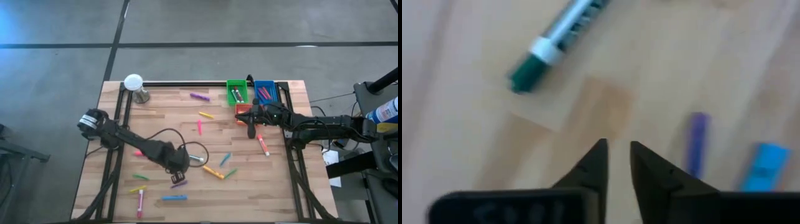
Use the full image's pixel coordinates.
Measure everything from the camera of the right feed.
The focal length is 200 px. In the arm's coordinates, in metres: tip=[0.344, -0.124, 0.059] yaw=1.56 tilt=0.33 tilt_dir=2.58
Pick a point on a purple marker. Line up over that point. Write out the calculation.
Purple marker: at (697, 142)
Where the gripper would land: (605, 133)
Error right in the picture ~ 0.078 m
Error up in the picture ~ -0.009 m
Picture right, in the arm's axes = (cos(yaw), sin(yaw)) = (cos(1.56), sin(1.56)) = (0.011, 1.000)
Picture up, in the arm's axes = (-sin(yaw), cos(yaw)) = (-1.000, 0.011)
Move = error right * picture right + error up * picture up = 0.078 * (0.011, 1.000) + (-0.009) * (-1.000, 0.011) = (0.010, 0.078) m
New position = tip + move = (0.344, -0.124) + (0.010, 0.078) = (0.354, -0.046) m
Length of the move = sqrt(0.010**2 + 0.078**2) = 0.079 m
Lined up to begin with (within 0.02 m)? 0.079 >= 0.02, so no
